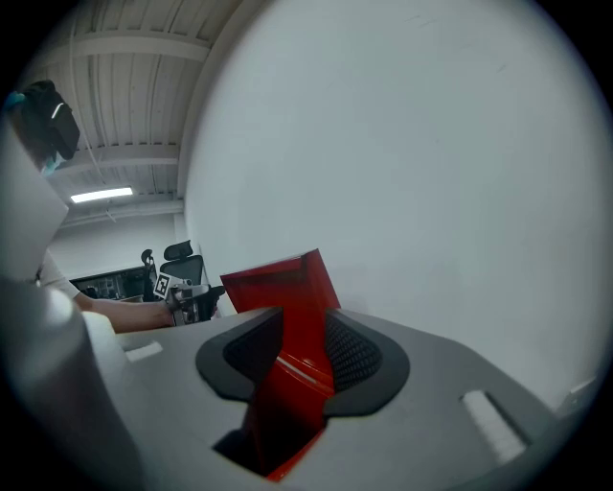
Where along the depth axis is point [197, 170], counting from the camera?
~35.5 inches

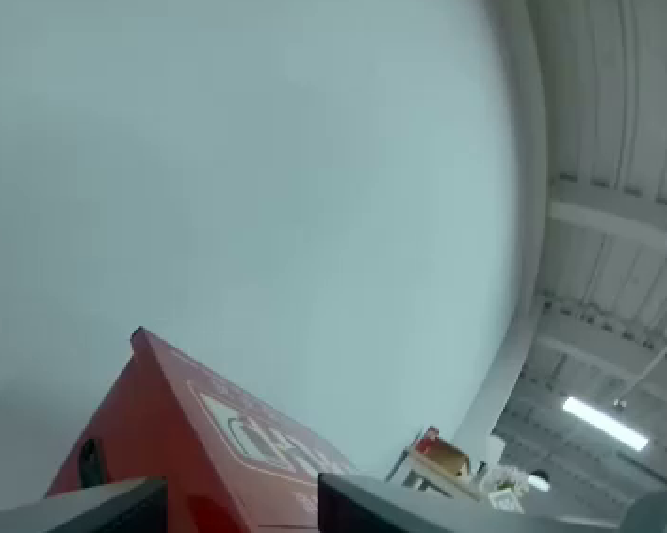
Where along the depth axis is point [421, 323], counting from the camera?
~33.5 inches

